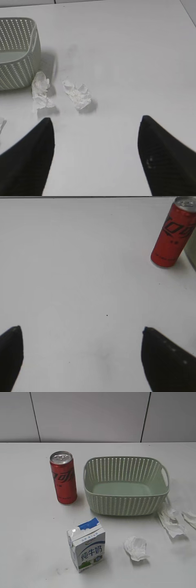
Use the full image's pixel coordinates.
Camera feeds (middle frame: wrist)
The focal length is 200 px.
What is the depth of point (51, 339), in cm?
35.0
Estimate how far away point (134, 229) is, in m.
0.551
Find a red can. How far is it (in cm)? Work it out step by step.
Location: (174, 232)
Edge pixels: (163, 224), (188, 238)
Span in pixels = sqrt((188 - 163)**2 + (238 - 224)**2) = 29 px
Real span ~ 5.8 cm
Depth = focal length * real span / span in pixels = 200 * 5.8 / 29 = 40.0 cm
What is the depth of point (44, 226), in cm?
55.8
